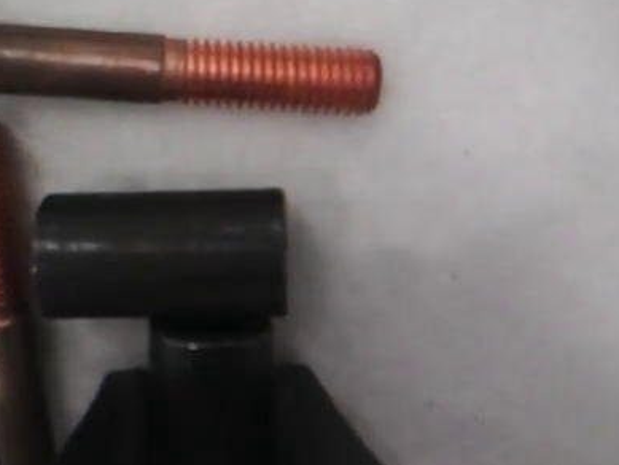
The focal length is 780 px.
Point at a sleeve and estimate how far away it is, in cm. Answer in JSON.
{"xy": [210, 451], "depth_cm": 10.1}
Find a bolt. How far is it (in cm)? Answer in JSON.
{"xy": [101, 62], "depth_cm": 10.5}
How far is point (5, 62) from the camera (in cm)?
10.5
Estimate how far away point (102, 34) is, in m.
0.105
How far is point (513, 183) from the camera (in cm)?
11.3
